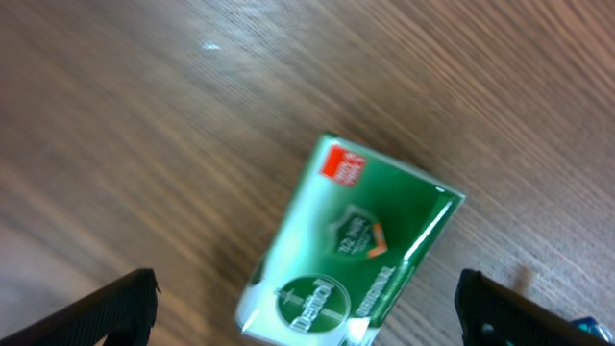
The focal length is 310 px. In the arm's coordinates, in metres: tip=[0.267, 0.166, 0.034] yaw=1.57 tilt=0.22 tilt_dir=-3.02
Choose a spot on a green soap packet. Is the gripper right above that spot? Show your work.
Green soap packet: at (372, 208)
Spot straight below the gripper: (306, 247)
Error right in the picture ≈ 0.024 m
Error up in the picture ≈ 0.016 m
Picture right, in the arm's axes = (cos(yaw), sin(yaw)) = (cos(1.57), sin(1.57)) = (0.001, 1.000)
Picture up, in the arm's axes = (-sin(yaw), cos(yaw)) = (-1.000, 0.001)
Move = error right * picture right + error up * picture up = 0.024 * (0.001, 1.000) + 0.016 * (-1.000, 0.001) = (-0.016, 0.024) m
Target = tip + move = (0.267, 0.166) + (-0.016, 0.024) = (0.251, 0.190) m
Distance to move = sqrt((-0.016)^2 + 0.024^2) = 0.029 m
Lined up (within 0.02 m)? 0.029 >= 0.02, so no
